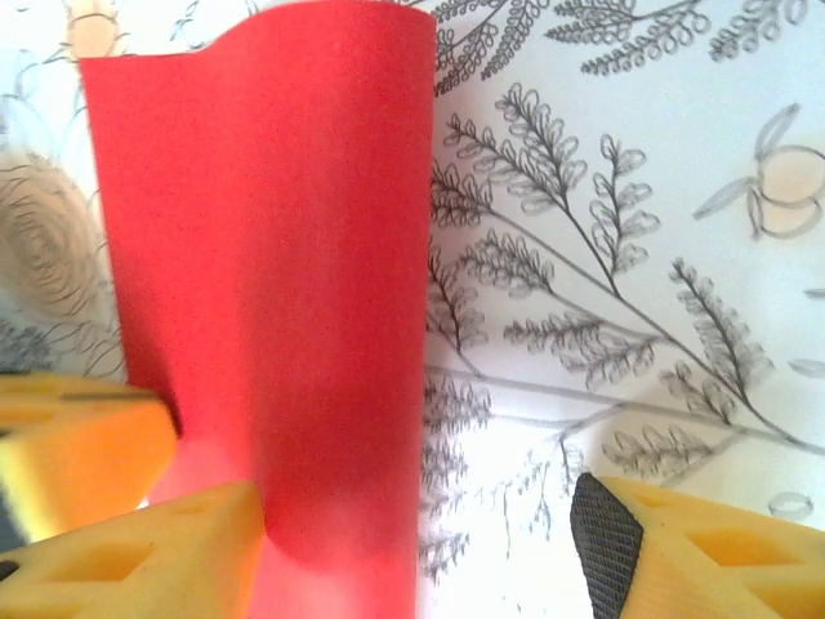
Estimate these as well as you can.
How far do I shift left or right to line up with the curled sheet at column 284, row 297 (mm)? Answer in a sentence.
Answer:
Lining my fingers up with the curled sheet at column 284, row 297 takes a sideways move of 26 millimetres left.
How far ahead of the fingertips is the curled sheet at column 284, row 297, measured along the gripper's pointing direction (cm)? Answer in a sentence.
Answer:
Along the tool axis, the curled sheet at column 284, row 297 sits beyond the tool tip by 1.7 centimetres.
